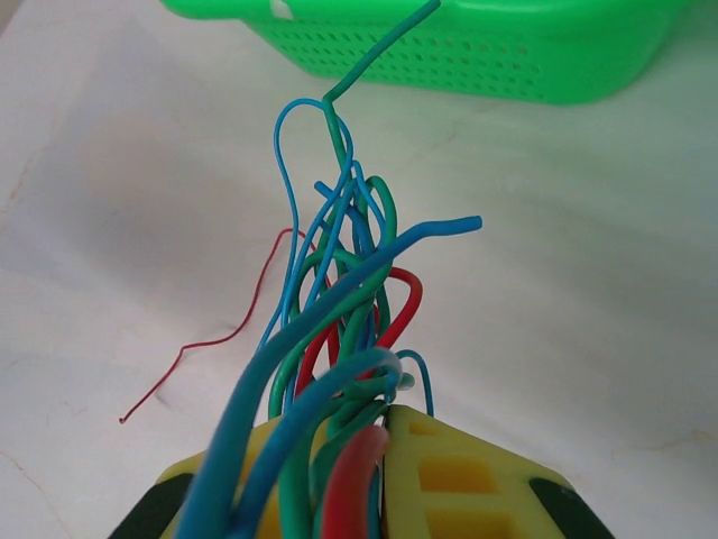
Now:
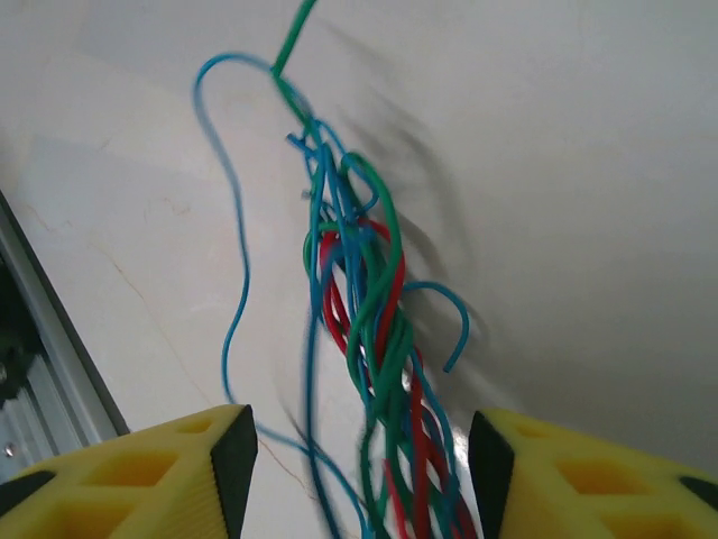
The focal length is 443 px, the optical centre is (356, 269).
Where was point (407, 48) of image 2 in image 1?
[227, 296]
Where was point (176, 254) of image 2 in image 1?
[73, 444]
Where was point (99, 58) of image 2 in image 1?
[14, 295]
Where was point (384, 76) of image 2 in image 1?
[215, 312]
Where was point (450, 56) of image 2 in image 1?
[250, 301]
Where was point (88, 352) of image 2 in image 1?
out of view
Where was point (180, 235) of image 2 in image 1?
[77, 429]
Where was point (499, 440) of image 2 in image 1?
on the gripper
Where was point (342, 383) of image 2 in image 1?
hidden
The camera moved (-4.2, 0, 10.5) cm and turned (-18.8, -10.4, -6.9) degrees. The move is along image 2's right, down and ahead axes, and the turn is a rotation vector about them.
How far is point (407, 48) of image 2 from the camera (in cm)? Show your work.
Match in image 1: (227, 296)
Lens distortion: small
Corrected for the turn = (227, 296) rotated by (18.8, 10.4, 6.9) degrees = (314, 138)
Parallax in x = 314 - 407 = -93 px
Pixels from centre = 314 - 356 = -42 px
Depth = (focal length × move right - pixels from centre × move ahead) / parallax = (443 × (-4.2) - (-42) × 10.5) / (-93) = (-1860.6 - (-441)) / (-93) = -1419.6 / (-93) = 15.3 cm
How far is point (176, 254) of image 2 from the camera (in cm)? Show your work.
Match in image 1: (73, 444)
Lens distortion: small
Corrected for the turn = (73, 444) rotated by (18.8, 10.4, 6.9) degrees = (180, 257)
Parallax in x = 180 - 176 = 4 px, too small to triangulate
Depth by eye ≈ 21.0 cm
